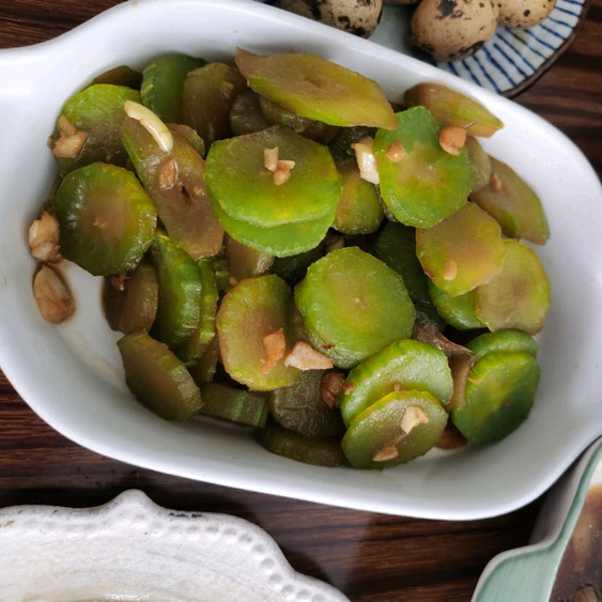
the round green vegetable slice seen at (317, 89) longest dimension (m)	0.054
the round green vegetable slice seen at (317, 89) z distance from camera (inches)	14.1
